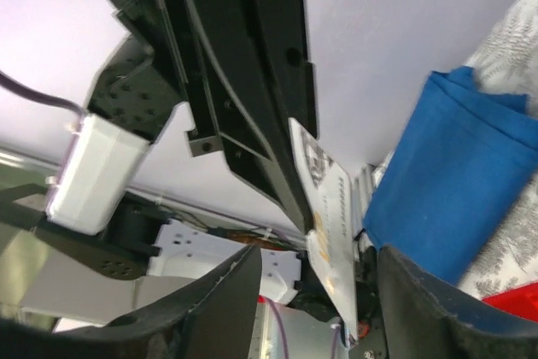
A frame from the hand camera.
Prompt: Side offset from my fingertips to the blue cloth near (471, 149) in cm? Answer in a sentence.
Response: I need to move sideways to line up with the blue cloth near (471, 149), and the move is 18.7 cm right.

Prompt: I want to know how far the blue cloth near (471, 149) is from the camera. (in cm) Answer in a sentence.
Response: The blue cloth near (471, 149) has a depth from the camera of 45.4 cm.

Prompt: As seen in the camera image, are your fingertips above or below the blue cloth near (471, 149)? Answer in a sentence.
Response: In the camera image, the fingertips are below the blue cloth near (471, 149).

